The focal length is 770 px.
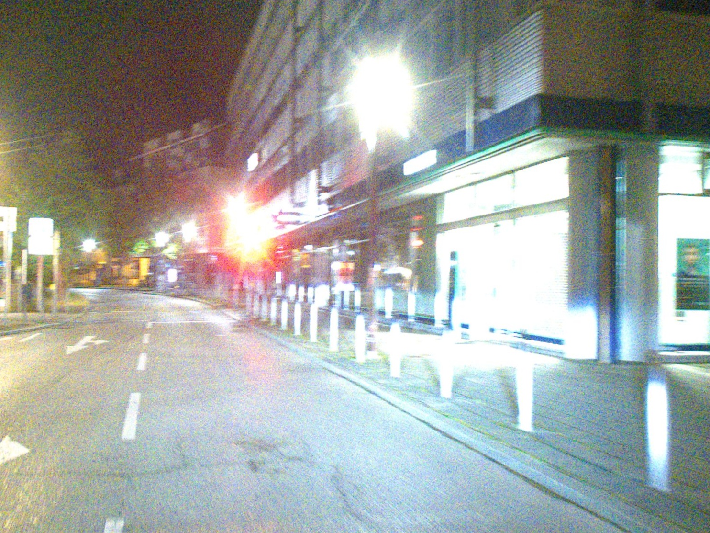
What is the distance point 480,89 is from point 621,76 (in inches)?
94.5

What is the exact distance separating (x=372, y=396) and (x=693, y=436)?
13.1 ft

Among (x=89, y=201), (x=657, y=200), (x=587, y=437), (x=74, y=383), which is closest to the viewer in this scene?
(x=587, y=437)

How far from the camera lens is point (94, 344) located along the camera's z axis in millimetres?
17852

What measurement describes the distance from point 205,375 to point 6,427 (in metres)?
4.42

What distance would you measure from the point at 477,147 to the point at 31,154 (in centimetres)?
3229

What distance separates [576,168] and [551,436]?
7581 mm

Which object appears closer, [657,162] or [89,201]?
[657,162]

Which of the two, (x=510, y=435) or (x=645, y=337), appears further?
(x=645, y=337)

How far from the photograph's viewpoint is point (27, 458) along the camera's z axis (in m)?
6.69

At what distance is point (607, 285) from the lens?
12657mm

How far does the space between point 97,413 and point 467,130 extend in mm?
8792

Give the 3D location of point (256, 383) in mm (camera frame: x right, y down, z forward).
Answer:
(-1412, 1599, 11081)

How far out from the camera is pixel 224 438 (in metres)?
7.42

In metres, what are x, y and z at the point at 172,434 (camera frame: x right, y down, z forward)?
(-1.81, 1.58, 7.65)

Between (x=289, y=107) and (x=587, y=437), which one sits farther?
(x=289, y=107)

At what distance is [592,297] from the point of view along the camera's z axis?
13.5 meters

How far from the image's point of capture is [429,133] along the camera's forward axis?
16.8 m

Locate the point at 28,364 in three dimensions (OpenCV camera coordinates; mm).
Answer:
(-5773, 1652, 13609)

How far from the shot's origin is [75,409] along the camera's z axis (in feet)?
29.7

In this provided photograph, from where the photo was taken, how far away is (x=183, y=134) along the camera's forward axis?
7967 cm

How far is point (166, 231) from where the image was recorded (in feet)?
231

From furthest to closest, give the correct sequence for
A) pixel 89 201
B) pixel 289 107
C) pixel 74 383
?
1. pixel 89 201
2. pixel 289 107
3. pixel 74 383
